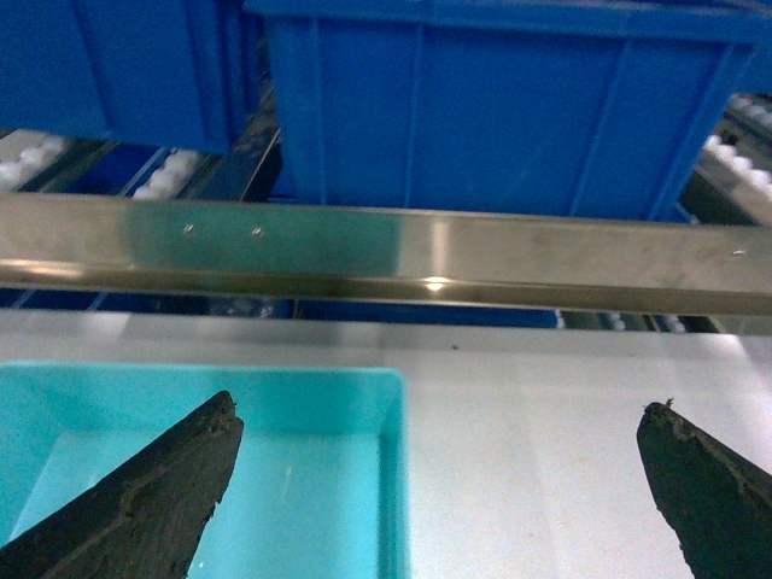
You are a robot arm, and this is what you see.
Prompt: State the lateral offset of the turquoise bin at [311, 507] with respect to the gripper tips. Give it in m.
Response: Should be 0.083 m to the left.

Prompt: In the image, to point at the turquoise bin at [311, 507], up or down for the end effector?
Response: In the picture, down.

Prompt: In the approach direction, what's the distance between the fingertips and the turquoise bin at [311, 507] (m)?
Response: 0.183 m more.

